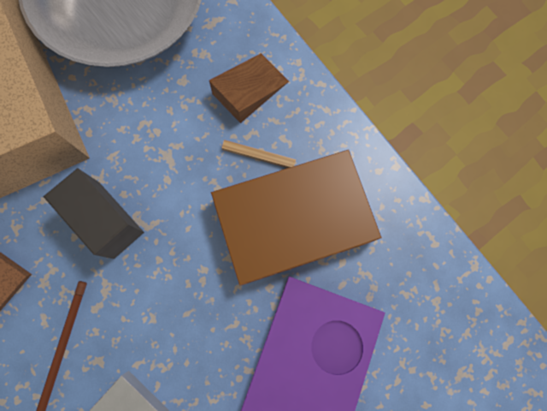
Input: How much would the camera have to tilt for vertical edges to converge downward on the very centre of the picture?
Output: About 11°
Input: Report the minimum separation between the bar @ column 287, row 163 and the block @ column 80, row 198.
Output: About 10.6 centimetres
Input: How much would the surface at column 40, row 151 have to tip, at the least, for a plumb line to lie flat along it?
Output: About 0°
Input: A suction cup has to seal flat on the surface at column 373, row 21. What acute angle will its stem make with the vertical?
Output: About 0°
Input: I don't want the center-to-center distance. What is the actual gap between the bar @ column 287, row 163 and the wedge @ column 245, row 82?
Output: About 2.3 centimetres
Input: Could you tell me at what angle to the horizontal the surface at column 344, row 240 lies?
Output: About 0°
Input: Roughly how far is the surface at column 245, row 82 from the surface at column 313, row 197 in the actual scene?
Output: About 13.2 centimetres
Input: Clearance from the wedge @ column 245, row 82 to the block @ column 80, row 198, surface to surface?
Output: About 13.8 centimetres
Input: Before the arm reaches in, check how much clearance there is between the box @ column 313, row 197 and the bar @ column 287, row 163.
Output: About 0.5 centimetres
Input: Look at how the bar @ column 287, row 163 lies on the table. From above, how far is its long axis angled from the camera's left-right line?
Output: About 16°
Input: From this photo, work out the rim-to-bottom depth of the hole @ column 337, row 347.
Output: About 0.4 centimetres
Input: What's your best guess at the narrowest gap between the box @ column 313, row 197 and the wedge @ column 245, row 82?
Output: About 6.6 centimetres
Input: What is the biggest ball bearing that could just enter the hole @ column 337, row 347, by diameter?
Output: About 4.6 centimetres
